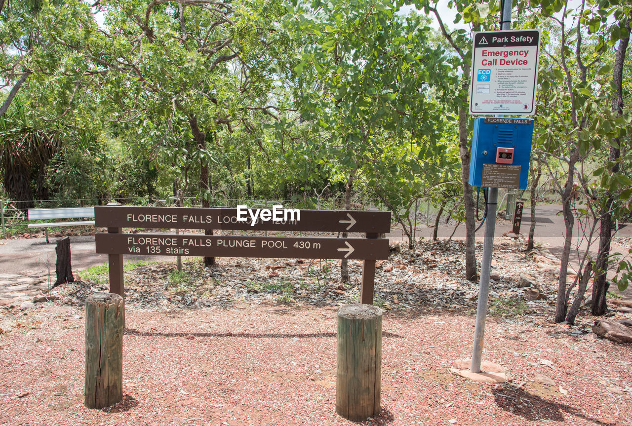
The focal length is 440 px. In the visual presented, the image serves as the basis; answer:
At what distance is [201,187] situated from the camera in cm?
809

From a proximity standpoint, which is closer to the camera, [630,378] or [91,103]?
[630,378]

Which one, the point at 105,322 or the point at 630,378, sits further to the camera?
the point at 630,378

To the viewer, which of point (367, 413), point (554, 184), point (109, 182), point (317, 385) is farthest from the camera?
point (109, 182)

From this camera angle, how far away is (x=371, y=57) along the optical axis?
5660mm

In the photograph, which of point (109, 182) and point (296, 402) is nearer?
point (296, 402)

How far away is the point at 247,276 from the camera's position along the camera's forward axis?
25.6ft

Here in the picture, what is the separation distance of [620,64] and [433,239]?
7.71m

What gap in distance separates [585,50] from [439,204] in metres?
5.41

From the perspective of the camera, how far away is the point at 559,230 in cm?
1512

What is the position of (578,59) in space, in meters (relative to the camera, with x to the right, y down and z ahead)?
(2.71, -1.58, 4.57)

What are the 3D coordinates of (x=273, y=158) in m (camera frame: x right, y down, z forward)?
(-0.80, -1.03, 8.36)

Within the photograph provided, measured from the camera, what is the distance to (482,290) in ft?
11.1

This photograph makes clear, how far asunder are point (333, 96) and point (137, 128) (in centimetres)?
309

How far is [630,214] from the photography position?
1102 cm

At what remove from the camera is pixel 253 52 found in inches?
282

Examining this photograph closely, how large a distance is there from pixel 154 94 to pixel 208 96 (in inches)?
49.3

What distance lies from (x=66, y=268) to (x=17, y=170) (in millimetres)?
9649

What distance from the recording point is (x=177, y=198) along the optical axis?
6.89m

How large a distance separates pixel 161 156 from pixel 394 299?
13.1ft

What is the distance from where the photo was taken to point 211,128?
24.6 feet

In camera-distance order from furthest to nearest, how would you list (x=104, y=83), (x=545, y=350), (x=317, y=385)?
(x=104, y=83) > (x=545, y=350) > (x=317, y=385)

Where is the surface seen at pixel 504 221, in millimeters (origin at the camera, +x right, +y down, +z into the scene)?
(7345, 347, 17297)
